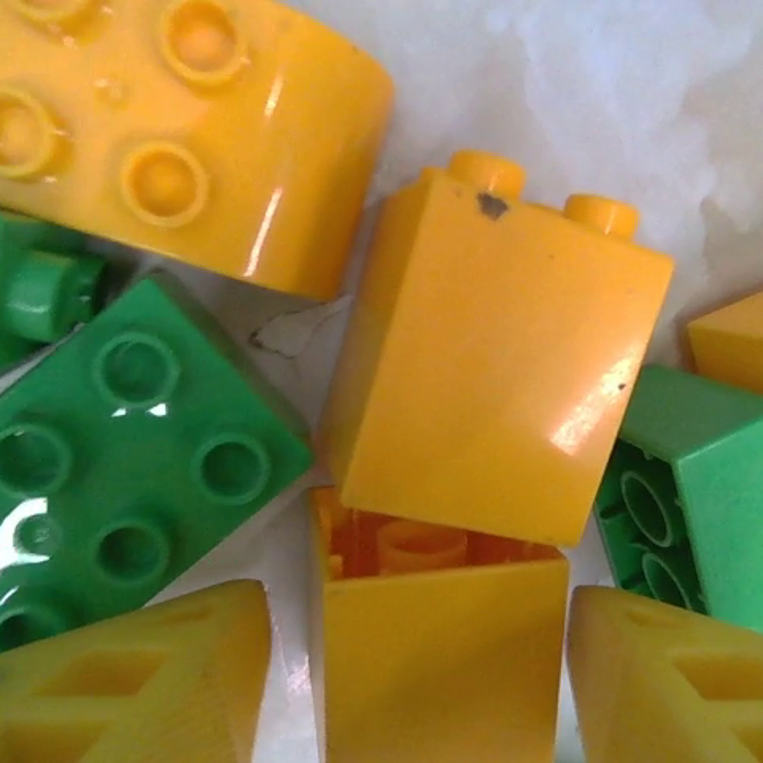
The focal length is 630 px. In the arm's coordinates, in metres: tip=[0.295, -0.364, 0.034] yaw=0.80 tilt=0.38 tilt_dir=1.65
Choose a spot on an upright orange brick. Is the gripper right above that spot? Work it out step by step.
Upright orange brick: at (442, 652)
Spot straight below the gripper: (419, 615)
Offset right in the picture ≈ 0.000 m
Offset up in the picture ≈ 0.001 m
Picture right, in the arm's axes = (cos(yaw), sin(yaw)) = (cos(0.80), sin(0.80)) = (0.697, 0.717)
Picture up, in the arm's axes = (-sin(yaw), cos(yaw)) = (-0.717, 0.697)
Move = offset right × picture right + offset up × picture up = 0.000 × (0.697, 0.717) + 0.001 × (-0.717, 0.697) = (-0.001, 0.001) m
Target = tip + move = (0.295, -0.364) + (-0.001, 0.001) = (0.294, -0.363) m
Distance to move = √((-0.001)² + 0.001²) = 0.001 m
Lined up (within 0.02 m)? 0.001 < 0.02, so yes
